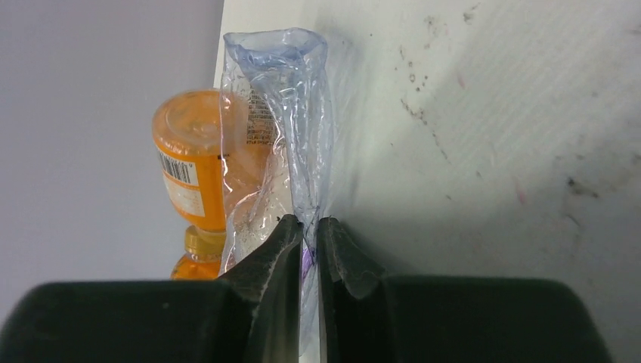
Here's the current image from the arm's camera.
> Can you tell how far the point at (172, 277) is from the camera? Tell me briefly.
Roughly 31.7 cm from the viewpoint.
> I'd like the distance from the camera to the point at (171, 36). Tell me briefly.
Close to 30.3 cm.
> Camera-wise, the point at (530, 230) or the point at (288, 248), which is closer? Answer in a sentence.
That would be the point at (530, 230).
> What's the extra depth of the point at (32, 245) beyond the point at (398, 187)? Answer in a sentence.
The point at (32, 245) is 34.8 cm farther back.
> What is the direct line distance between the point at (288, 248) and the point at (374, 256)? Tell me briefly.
Roughly 4.1 cm in a straight line.
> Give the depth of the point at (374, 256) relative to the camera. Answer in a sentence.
That's 12.6 cm.
